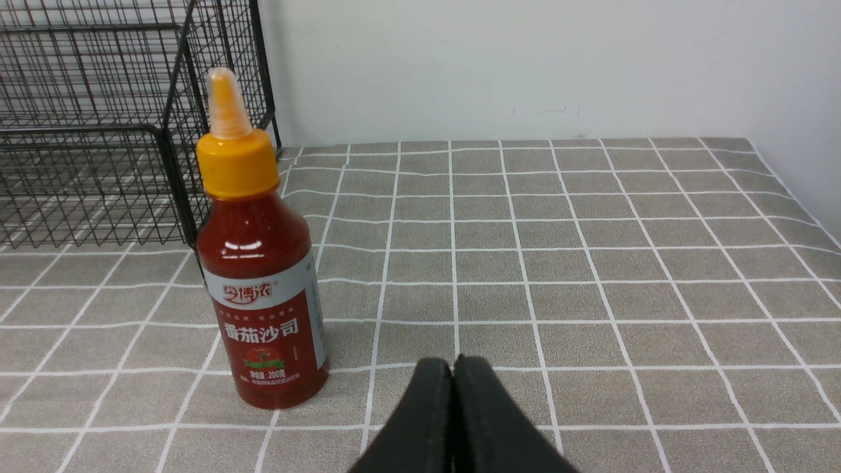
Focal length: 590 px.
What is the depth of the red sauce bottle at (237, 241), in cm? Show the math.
True size ≈ 5.1 cm
Edges: (198, 252), (306, 223)
Apparent size = √((306 − 198)² + (252 − 223)²) = 112 px
Depth = focal length × true size / apparent size = 590 × 5.1 / 112 = 26.9 cm
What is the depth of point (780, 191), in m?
0.512
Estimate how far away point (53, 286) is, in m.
0.411
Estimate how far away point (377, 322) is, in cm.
38.0
